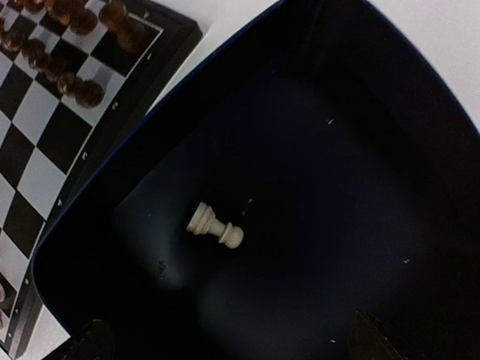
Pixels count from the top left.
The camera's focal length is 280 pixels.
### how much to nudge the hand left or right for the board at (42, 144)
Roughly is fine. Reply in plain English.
In the left-right direction, the board is displaced from the claw by 11 centimetres left.

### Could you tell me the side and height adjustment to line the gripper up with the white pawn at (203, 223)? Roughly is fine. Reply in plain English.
Aligning the claw with the white pawn at (203, 223) in the tool frame takes 1 centimetre left and 2 centimetres up.

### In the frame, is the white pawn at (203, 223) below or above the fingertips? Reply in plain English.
The white pawn at (203, 223) appears above the fingertips in the frame.

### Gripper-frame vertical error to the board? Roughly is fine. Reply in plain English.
The vertical component of the board's offset from the gripper axis, in the wrist image, is 5 centimetres up.

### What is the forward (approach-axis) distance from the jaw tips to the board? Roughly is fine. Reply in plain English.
Only counting the approach direction, the board is forward of the fingertip plane by 8 centimetres.

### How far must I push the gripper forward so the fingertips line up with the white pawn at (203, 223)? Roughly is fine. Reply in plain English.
Depth-wise, along the approach, the white pawn at (203, 223) lies in front of the fingers by 5 centimetres.

